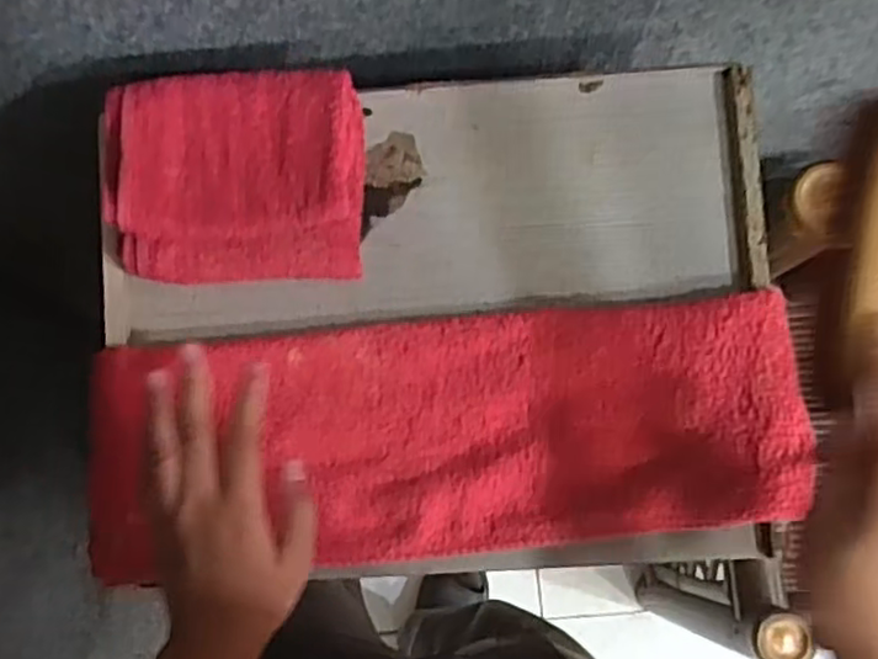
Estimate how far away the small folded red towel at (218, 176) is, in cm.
47.8
